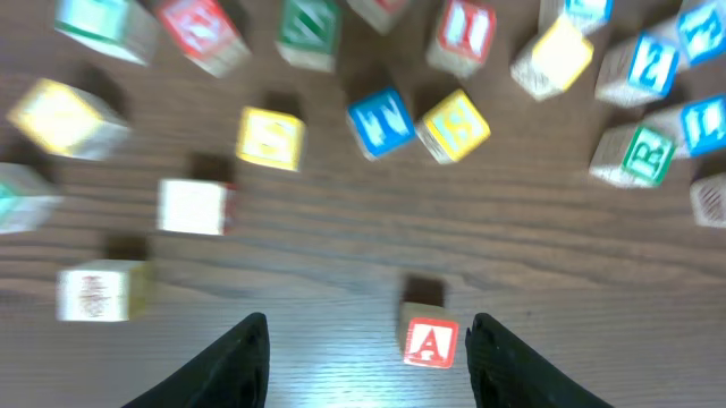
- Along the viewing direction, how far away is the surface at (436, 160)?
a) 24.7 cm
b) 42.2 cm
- a
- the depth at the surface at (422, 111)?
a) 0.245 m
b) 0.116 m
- a
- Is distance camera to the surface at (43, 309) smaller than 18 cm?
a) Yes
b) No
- b
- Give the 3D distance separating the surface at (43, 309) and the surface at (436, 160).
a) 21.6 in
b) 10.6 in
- b
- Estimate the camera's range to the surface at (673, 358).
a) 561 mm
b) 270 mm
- b
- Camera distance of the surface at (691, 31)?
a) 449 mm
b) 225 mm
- b
